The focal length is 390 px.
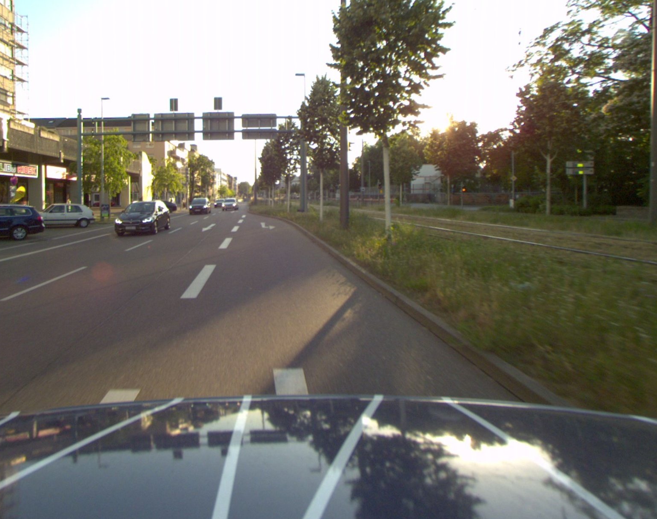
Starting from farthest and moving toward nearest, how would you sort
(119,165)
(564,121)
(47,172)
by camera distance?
(47,172) → (119,165) → (564,121)

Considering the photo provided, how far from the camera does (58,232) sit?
18.1 metres

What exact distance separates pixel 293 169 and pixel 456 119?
1267 centimetres

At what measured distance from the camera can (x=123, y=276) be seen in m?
7.97

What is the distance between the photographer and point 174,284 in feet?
24.1

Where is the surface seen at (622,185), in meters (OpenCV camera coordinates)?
(32.95, -9.15, 52.30)

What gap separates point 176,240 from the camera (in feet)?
48.3

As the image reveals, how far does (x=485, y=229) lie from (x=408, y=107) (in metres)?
10.1

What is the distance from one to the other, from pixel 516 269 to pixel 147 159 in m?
55.0

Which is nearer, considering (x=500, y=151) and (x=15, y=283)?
(x=15, y=283)

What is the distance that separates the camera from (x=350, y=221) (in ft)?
47.7

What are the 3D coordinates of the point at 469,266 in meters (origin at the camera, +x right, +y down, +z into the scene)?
(2.44, 0.06, 7.88)

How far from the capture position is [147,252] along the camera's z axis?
11.5 m

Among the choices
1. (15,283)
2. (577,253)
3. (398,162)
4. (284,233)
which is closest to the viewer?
(15,283)

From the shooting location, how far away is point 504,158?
4381cm

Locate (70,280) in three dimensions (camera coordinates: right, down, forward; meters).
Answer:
(-5.52, 0.51, 7.48)

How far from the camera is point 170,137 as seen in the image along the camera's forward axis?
23.7 meters

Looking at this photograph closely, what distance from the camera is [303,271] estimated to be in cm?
880

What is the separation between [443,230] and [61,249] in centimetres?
1474

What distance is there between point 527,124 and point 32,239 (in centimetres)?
2403

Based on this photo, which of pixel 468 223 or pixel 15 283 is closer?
pixel 15 283

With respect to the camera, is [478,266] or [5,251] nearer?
[478,266]

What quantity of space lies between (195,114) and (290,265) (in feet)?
62.6
